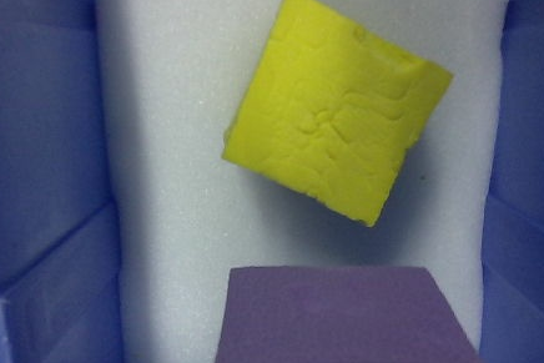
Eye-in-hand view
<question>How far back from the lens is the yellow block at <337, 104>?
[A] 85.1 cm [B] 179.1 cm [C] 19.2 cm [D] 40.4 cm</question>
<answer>[C]</answer>
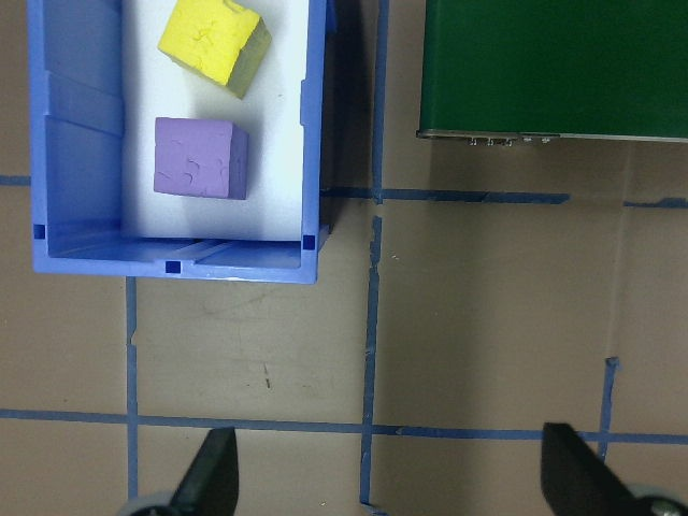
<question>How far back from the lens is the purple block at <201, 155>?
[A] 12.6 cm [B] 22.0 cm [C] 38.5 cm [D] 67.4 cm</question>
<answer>[C]</answer>
